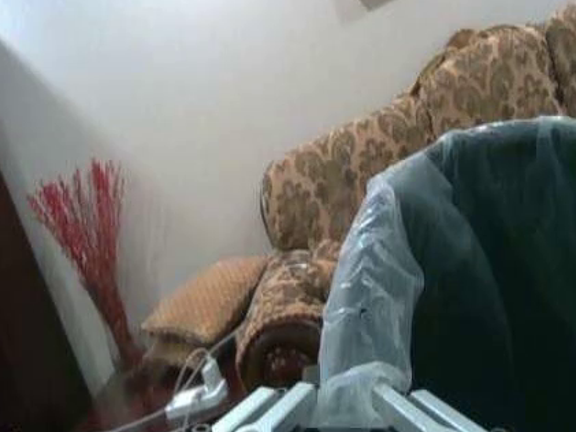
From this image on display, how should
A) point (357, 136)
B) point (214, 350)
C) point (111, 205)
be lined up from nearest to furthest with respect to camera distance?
point (214, 350), point (357, 136), point (111, 205)

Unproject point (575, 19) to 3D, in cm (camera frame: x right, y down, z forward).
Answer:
(120.4, -61.8, 181.2)

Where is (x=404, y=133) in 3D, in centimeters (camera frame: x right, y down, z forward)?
(49.9, -26.6, 189.4)

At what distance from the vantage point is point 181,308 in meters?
1.855

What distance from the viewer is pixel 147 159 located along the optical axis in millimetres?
2254

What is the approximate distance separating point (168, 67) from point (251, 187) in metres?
0.584

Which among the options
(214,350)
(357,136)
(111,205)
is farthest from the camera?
(111,205)

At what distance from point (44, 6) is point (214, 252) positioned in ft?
3.885

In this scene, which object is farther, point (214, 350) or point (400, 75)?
point (400, 75)

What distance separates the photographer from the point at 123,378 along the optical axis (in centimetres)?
211.4

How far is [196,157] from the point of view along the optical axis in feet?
7.352

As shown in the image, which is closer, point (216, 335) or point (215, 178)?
point (216, 335)

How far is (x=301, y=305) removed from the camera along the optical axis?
1.408 metres

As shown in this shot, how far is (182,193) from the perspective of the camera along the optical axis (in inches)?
89.12

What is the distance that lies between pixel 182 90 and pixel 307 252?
903 mm

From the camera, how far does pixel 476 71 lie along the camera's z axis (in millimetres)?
1861

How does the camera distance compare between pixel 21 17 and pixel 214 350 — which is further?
pixel 21 17

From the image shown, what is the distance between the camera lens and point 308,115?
219.1 cm

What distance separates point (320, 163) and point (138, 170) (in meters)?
0.945

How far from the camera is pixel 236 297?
5.960 ft

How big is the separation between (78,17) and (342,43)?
49.68 inches

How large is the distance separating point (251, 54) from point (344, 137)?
0.592 metres

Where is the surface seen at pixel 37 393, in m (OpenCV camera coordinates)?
(-1.151, 0.613, 2.095)
